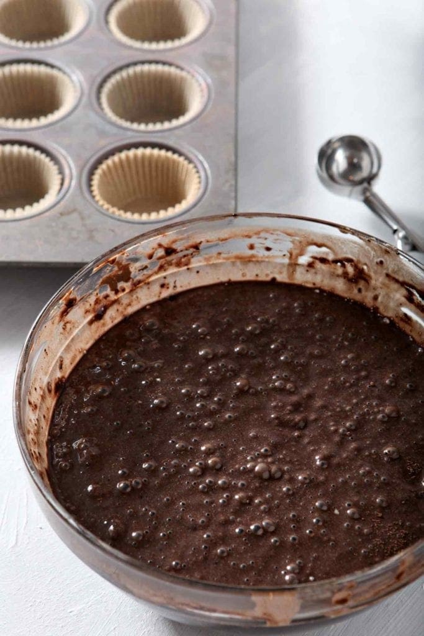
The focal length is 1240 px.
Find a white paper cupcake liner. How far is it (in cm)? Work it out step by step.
Location: (144, 184)
Endpoints: (90, 185), (200, 181)
Span in pixels = √((200 − 90)² + (185 − 181)²) = 110 px
True span ≈ 6.7 cm
Depth = focal length × true span / span in pixels = 1240 × 6.7 / 110 = 75.5 cm
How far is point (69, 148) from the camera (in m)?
0.75
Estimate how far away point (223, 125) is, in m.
0.77
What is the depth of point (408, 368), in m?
0.62
